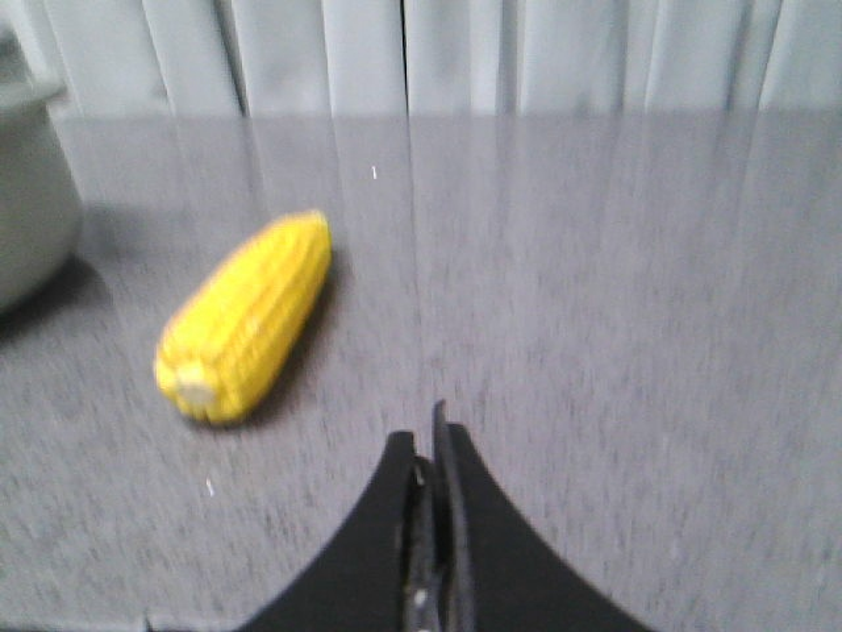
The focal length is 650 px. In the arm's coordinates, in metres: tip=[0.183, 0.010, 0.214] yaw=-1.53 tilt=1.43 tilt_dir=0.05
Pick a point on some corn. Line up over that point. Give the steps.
Corn: at (224, 349)
Going straight down, the gripper lands: below the picture
Error right in the picture ≈ -0.091 m
Error up in the picture ≈ 0.145 m
Picture right, in the arm's axes = (cos(yaw), sin(yaw)) = (cos(-1.53), sin(-1.53)) = (0.041, -0.999)
Picture up, in the arm's axes = (-sin(yaw), cos(yaw)) = (0.999, 0.041)
Move = error right · picture right + error up · picture up = -0.091 · (0.041, -0.999) + 0.145 · (0.999, 0.041) = (0.141, 0.097) m
Goal = tip + move = (0.183, 0.010) + (0.141, 0.097) = (0.324, 0.107) m
Length of the move = √(0.141² + 0.097²) = 0.171 m
Lined up before moving (within 0.02 m)? 0.171 ≥ 0.02, so no
